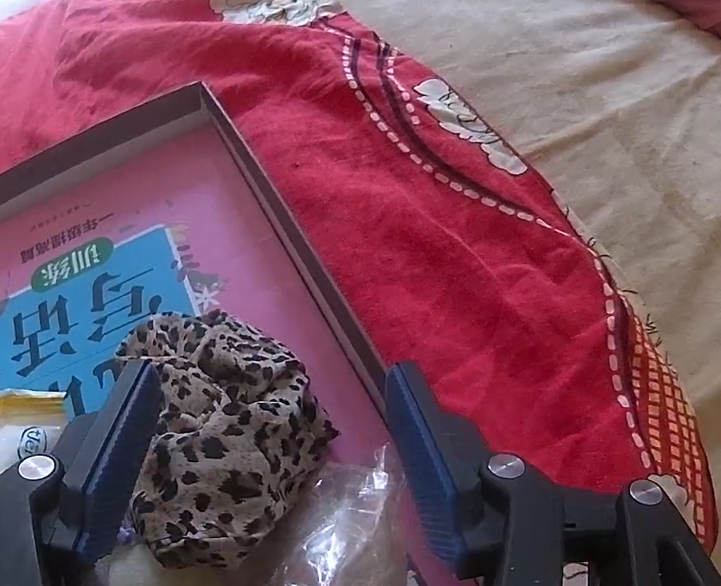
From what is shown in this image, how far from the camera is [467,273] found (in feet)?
0.690

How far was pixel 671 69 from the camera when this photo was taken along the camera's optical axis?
0.963 feet

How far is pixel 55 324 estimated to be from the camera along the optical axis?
0.686 ft

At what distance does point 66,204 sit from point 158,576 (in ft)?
0.719

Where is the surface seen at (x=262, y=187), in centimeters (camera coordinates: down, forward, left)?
(-4.9, 22.2, 4.5)

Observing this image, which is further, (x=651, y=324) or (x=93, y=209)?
(x=93, y=209)

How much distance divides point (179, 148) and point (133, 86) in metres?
0.093

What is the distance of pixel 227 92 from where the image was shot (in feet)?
0.947

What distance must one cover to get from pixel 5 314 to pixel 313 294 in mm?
166

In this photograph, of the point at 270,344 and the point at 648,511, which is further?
the point at 270,344

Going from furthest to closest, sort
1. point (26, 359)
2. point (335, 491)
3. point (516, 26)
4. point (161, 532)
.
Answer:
point (516, 26), point (26, 359), point (335, 491), point (161, 532)

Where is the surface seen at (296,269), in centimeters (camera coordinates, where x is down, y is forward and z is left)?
(-1.0, 22.0, 2.9)

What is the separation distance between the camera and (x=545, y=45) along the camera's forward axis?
1.013ft

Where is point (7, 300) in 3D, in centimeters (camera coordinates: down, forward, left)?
(0.8, 21.6, 18.7)

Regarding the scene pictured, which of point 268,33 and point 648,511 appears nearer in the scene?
point 648,511

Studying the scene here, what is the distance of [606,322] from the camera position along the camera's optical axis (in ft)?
0.610

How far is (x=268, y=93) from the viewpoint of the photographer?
0.287m

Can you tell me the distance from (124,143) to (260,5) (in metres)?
0.206

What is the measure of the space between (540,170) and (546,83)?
0.084 m

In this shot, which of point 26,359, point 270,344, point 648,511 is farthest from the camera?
point 26,359

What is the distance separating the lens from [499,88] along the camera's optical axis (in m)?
0.281

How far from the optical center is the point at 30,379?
0.193 m

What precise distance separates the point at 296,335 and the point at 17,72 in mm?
402
